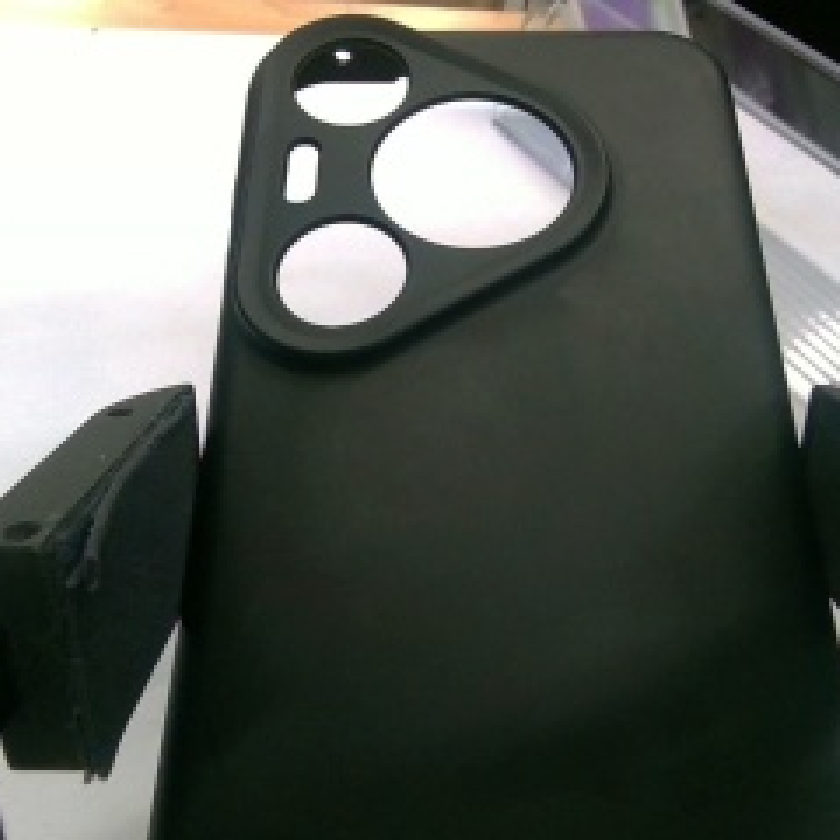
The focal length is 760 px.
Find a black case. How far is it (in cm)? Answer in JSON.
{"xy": [509, 642], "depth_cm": 7.9}
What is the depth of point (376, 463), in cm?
8.5
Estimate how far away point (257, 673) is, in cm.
7.8
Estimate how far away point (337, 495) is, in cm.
8.4
